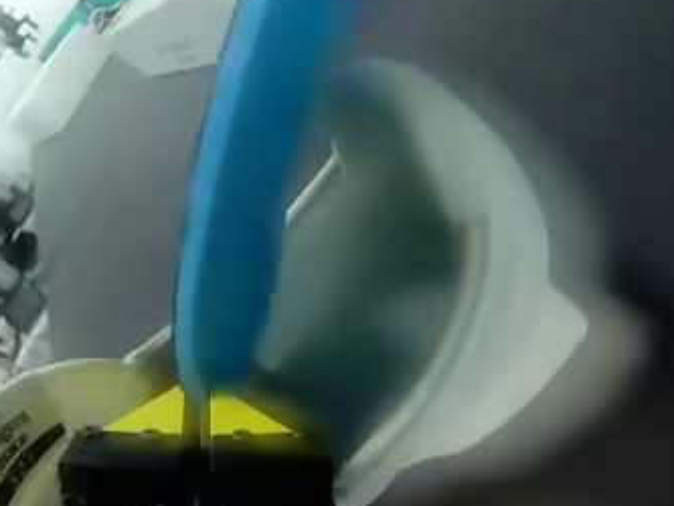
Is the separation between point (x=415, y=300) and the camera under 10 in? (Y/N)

Y

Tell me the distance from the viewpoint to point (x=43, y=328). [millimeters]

The z-distance from the camera to point (x=43, y=328) is 1595 mm.

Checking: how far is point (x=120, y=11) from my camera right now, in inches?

In camera coordinates, point (x=120, y=11) has a depth of 47.3 in.

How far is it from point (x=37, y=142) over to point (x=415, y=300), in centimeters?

The Euclidean distance from point (x=37, y=142) to point (x=415, y=300) measures 146.9 cm.

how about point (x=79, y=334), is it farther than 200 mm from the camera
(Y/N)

Y

